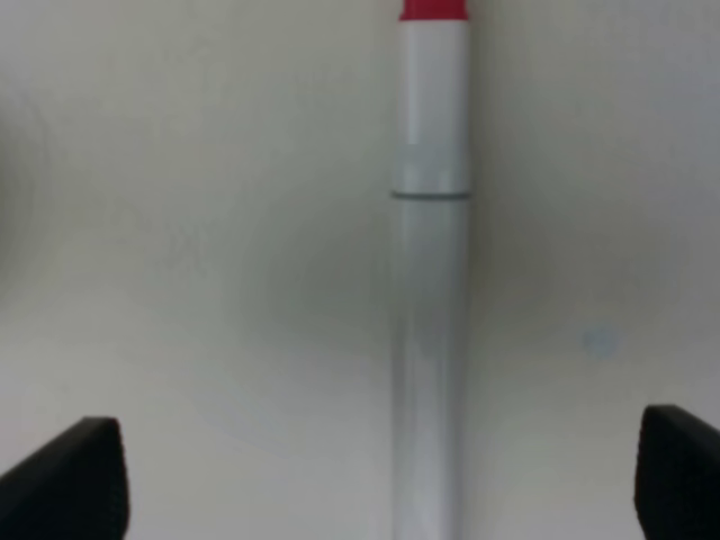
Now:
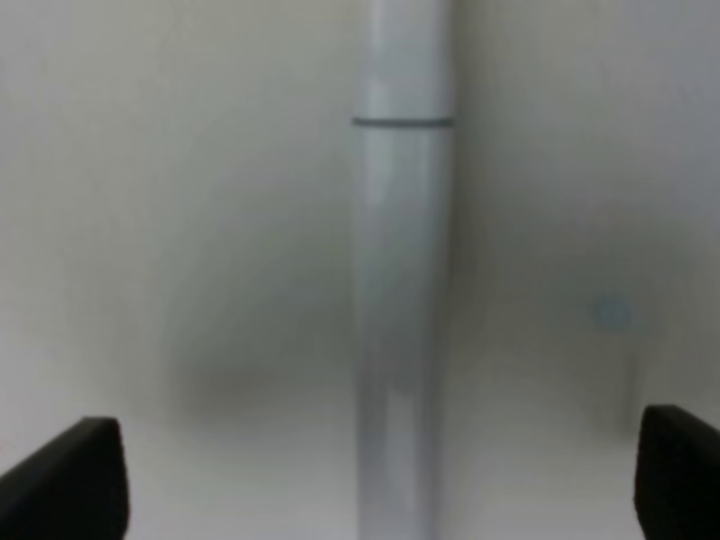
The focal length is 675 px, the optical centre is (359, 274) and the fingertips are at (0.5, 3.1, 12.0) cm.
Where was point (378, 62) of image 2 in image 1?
[411, 151]
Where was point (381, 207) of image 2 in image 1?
[413, 260]
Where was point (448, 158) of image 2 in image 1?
[465, 221]
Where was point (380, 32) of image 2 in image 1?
[413, 129]
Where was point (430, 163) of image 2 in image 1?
[451, 226]
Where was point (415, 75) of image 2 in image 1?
[440, 161]
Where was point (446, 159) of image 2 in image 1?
[464, 222]
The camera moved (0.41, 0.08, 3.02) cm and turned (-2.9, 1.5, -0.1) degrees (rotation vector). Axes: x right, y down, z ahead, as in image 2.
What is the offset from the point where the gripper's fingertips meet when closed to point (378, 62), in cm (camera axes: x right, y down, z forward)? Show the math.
Match in image 1: (411, 151)
Lens distortion: small
Without the rotation = (411, 151) rotated by (2.9, -1.5, 0.1) degrees = (394, 116)
Shift in y = 116 − 62 = 54 px
Pixels from centre = 116 − 274 = -158 px
Depth = (focal length × move down − pixels from centre × move ahead) / shift = (675 × 0.08 − (-158) × 3.02) / 54 = (54 − (-477.16)) / 54 = 531.16 / 54 = 9.8 cm
Right of the camera = (x − centre x) × depth / focal length = (378 − 359) × 9.8 / 675 = 0.3 cm
Down from the camera = (y − centre y) × depth / focal length = (62 − 274) × 9.8 / 675 = -3.1 cm
From the fingertips = (right, down, depth) − fingertips = (0.3, -3.1, 9.8) − (0.5, 3.1, 12.0) = (-0.2, -6.2, -2.2) cm
Would the fingertips close on that exact spot? no
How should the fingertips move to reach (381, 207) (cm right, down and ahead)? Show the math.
Match in image 1: (413, 260)
Lens distortion: small
Without the rotation = (413, 260) rotated by (2.9, -1.5, 0.1) degrees = (395, 226)
Shift in y = 226 − 207 = 19 px
Pixels from centre = 226 − 274 = -48 px
Depth = (focal length × move down − pixels from centre × move ahead) / shift = (675 × 0.08 − (-48) × 3.02) / 19 = (54 − (-144.96)) / 19 = 198.96 / 19 = 10.5 cm
Right of the camera = (x − centre x) × depth / focal length = (381 − 359) × 10.5 / 675 = 0.3 cm
Down from the camera = (y − centre y) × depth / focal length = (207 − 274) × 10.5 / 675 = -1.0 cm
From the fingertips = (right, down, depth) − fingertips = (0.3, -1.0, 10.5) − (0.5, 3.1, 12.0) = (-0.2, -4.1, -1.5) cm
Would the fingertips close on that exact spot? no
